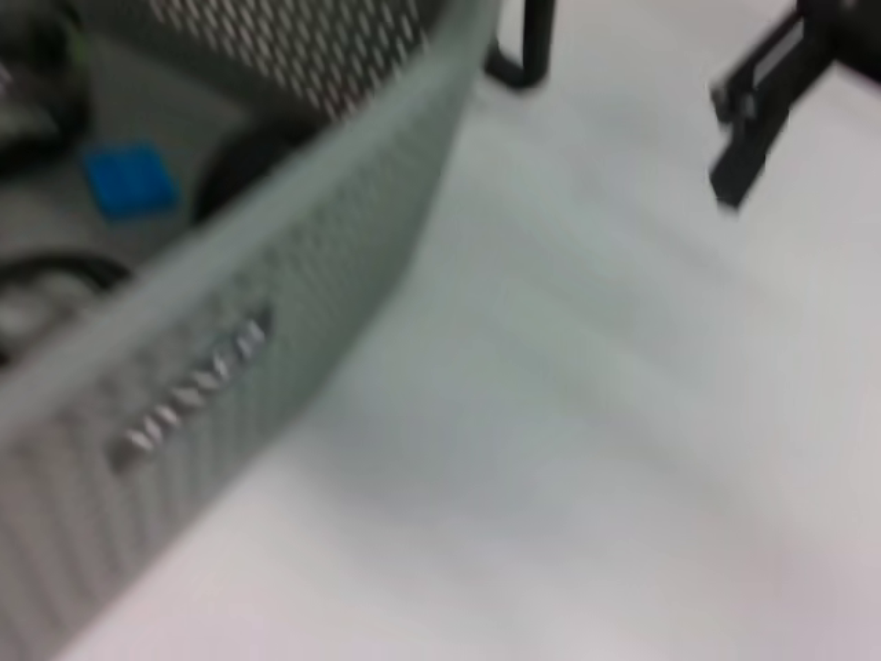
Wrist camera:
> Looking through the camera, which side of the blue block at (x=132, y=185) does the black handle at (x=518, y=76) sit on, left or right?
right
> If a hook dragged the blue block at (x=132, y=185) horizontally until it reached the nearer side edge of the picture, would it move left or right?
left
